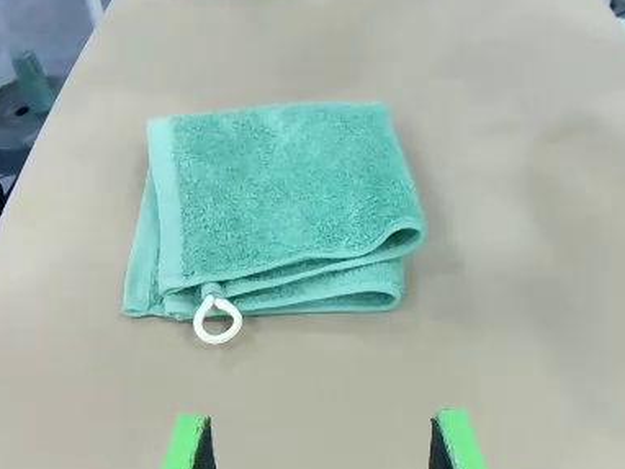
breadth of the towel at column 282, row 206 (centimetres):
19.9
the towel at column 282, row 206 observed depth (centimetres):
40.4
